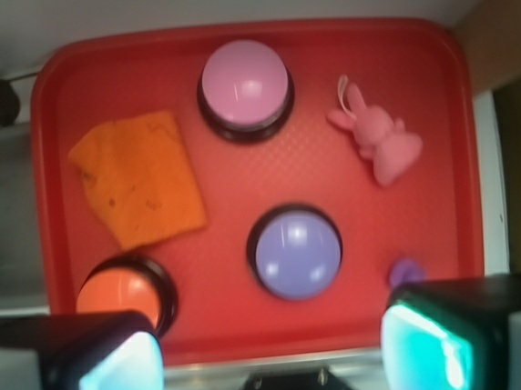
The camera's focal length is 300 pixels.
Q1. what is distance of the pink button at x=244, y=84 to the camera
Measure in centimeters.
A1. 24.0 cm

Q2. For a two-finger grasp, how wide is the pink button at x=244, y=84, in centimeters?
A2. 7.1 cm

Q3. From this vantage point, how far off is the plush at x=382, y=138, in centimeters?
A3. 25.2 cm

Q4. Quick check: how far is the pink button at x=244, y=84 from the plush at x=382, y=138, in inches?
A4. 4.8 in

